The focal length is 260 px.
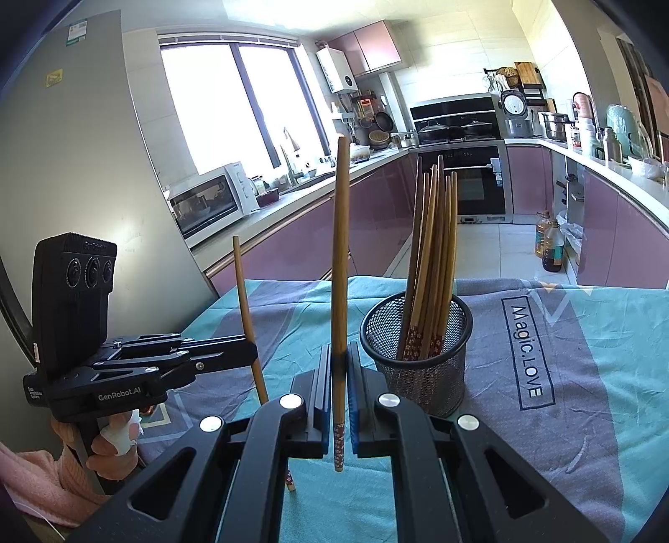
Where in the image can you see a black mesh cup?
(431, 376)

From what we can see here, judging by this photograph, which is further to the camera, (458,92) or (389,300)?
(458,92)

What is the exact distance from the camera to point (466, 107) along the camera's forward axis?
1.69 metres

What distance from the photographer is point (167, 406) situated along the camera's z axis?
29.1 cm

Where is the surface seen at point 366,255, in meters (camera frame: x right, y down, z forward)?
(0.170, -0.199, 1.445)

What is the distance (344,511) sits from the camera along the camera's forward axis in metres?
0.14

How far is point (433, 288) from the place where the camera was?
0.636 feet

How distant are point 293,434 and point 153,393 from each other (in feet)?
0.27

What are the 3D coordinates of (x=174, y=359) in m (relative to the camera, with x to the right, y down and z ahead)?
(-0.087, 0.037, 0.115)

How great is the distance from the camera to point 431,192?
19.4cm

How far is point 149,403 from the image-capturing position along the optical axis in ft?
0.30

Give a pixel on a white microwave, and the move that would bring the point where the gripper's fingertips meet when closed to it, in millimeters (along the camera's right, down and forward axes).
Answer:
(209, 205), offset (-476, -356, 713)

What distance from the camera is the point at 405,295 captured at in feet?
0.70

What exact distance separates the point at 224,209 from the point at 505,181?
2.06m

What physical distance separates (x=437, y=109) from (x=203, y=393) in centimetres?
270.0

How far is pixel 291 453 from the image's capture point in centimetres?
6.2

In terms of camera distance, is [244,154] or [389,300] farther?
[244,154]

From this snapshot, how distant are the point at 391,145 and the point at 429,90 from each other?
754mm

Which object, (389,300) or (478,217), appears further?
(478,217)
